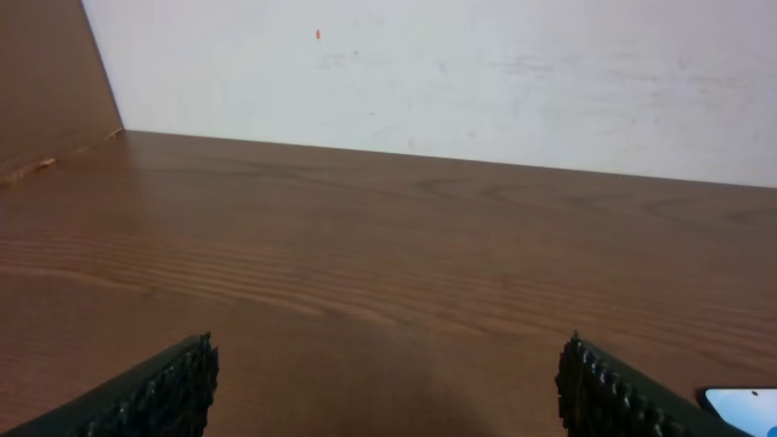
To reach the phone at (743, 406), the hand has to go right.
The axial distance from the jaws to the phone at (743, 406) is 10.8 cm.
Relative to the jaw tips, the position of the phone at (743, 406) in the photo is lower.
